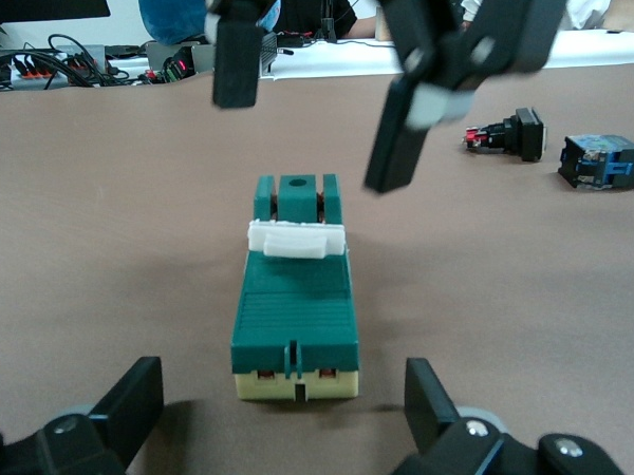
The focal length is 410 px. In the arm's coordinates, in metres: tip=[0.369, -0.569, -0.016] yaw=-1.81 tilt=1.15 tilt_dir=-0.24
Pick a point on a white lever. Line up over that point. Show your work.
White lever: at (296, 240)
Going straight down, the gripper lands at: (282, 380)
Error right in the image ≈ 0.008 m
Error up in the image ≈ 0.019 m
Image right, in the arm's axes = (cos(yaw), sin(yaw)) = (cos(-1.81), sin(-1.81)) = (-0.237, -0.972)
Image up, in the arm's axes = (-sin(yaw), cos(yaw)) = (0.972, -0.237)
Move = error right * image right + error up * image up = 0.008 * (-0.237, -0.972) + 0.019 * (0.972, -0.237) = (0.017, -0.012) m
Goal = tip + move = (0.369, -0.569) + (0.017, -0.012) = (0.386, -0.581) m
Length of the move = sqrt(0.017^2 + (-0.012)^2) = 0.021 m
Lined up to begin with (within 0.02 m)? 0.021 >= 0.02, so no
